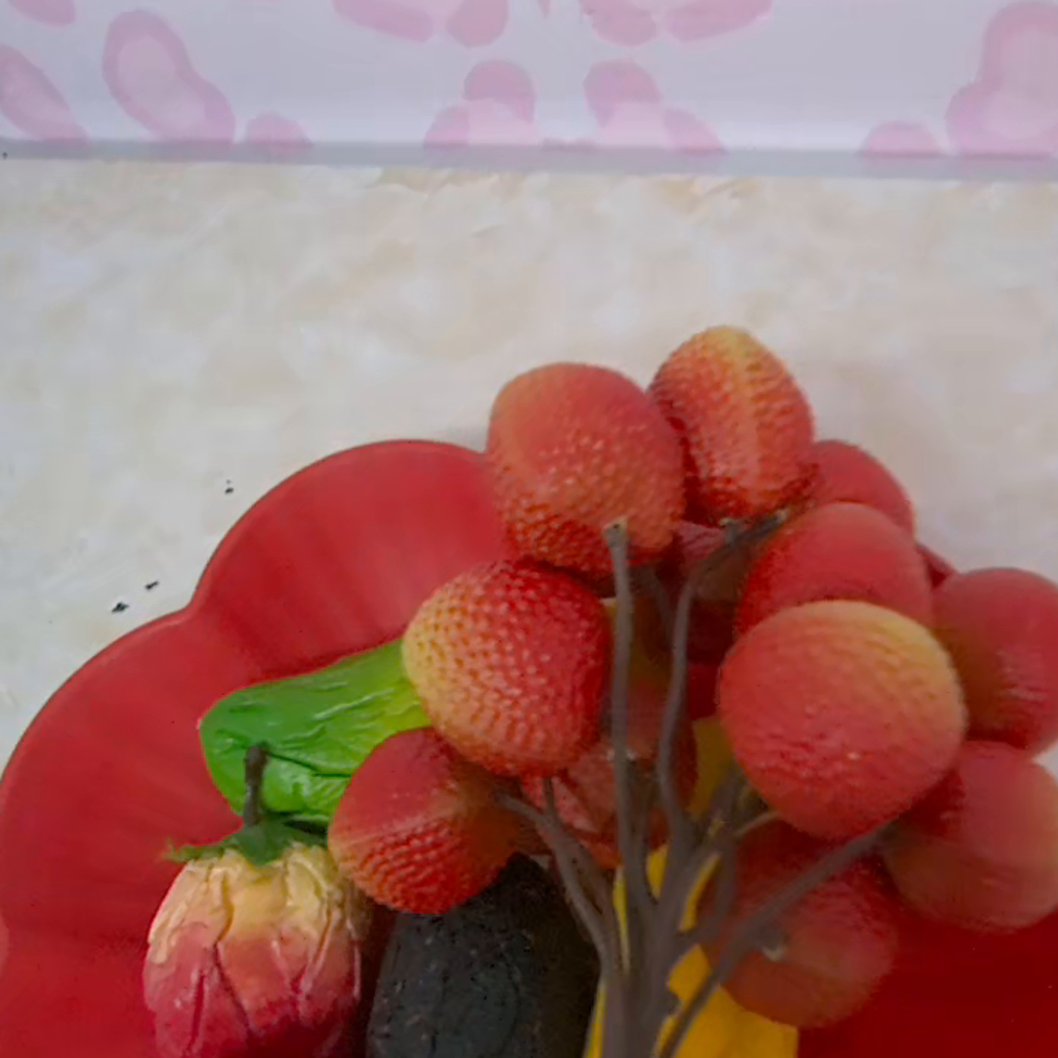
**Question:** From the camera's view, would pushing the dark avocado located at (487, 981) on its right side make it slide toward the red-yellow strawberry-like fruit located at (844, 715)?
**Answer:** No.

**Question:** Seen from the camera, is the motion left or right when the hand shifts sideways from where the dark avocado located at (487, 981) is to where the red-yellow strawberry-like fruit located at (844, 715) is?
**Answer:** Right.

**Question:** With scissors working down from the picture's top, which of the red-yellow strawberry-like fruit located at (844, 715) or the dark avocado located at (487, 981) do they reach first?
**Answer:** The red-yellow strawberry-like fruit.

